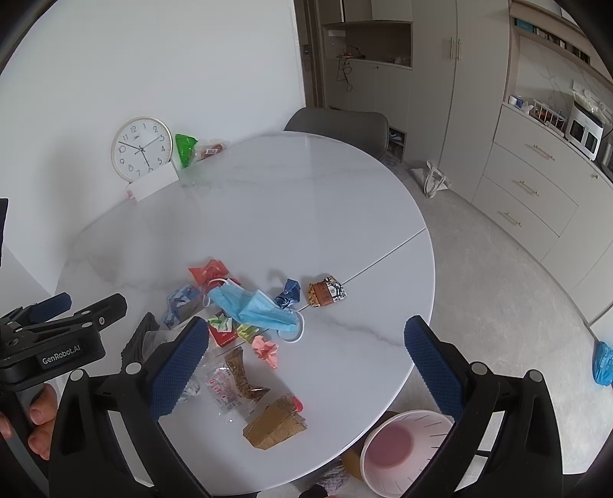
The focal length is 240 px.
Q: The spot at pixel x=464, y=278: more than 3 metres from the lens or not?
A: no
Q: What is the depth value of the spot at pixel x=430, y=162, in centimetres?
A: around 175.0 centimetres
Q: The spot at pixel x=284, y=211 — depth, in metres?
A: around 0.587 metres
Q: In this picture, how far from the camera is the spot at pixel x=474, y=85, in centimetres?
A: around 100.0 centimetres
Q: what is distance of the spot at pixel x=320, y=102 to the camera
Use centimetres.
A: around 255.4 centimetres
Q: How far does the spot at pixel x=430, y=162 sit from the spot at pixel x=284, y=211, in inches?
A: around 69.2 inches
